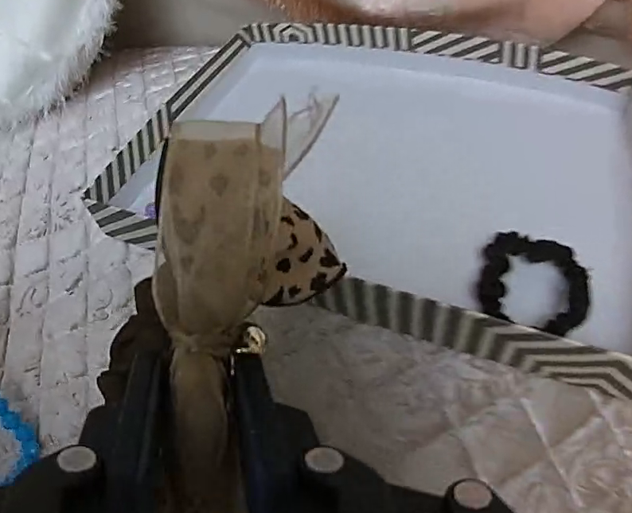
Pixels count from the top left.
Operator: Give me the range from the camera to the black scrunchie @ (x=536, y=282). Answer in a sentence.
Robot: From the lens, the black scrunchie @ (x=536, y=282) is about 23.1 centimeters away.
Operator: distance from camera to the spot at (x=528, y=296)? Answer in a sentence.
Robot: From the lens, the spot at (x=528, y=296) is about 22.7 centimeters away.
Operator: Could you estimate how far the spot at (x=24, y=52) is from the camera? Answer in a sentence.
Robot: The camera sees the spot at (x=24, y=52) at a depth of 38.1 centimeters.
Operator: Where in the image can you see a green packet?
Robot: I don't see the green packet anywhere in the frame.
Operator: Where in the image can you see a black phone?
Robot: I'd need a view that shows the black phone, and this one doesn't.
